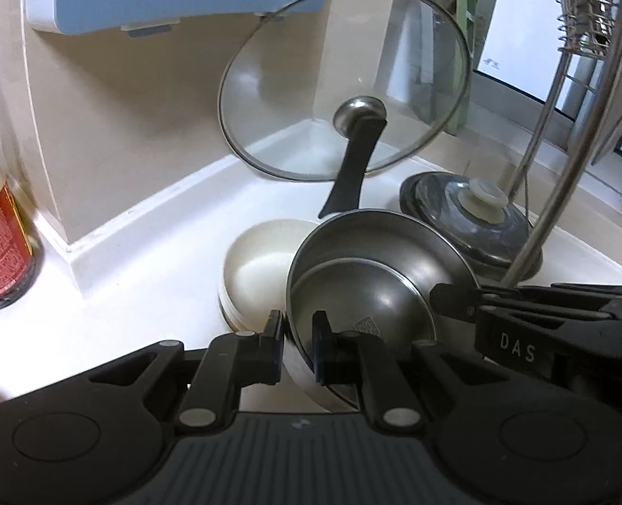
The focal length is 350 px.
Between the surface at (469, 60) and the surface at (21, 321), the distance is 23.7 inches.
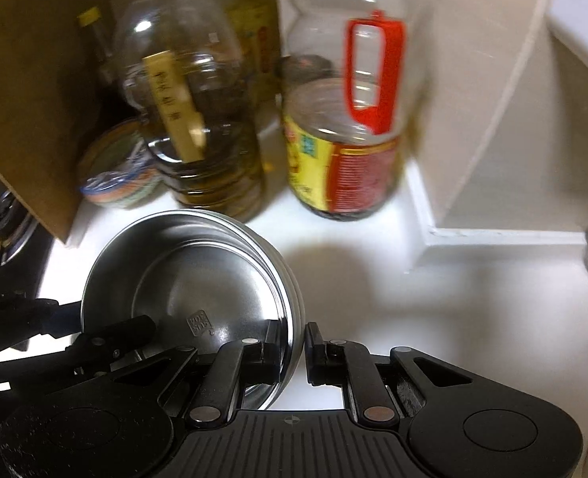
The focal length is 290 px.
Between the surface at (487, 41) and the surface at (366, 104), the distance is 4.3 inches.
